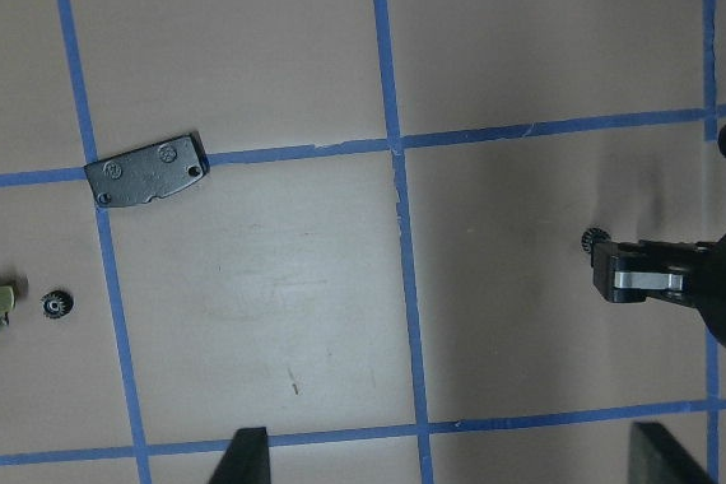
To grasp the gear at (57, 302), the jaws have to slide left.
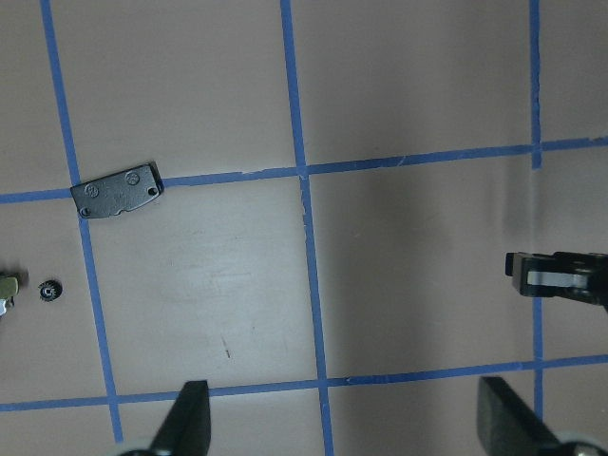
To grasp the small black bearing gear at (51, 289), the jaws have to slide left.
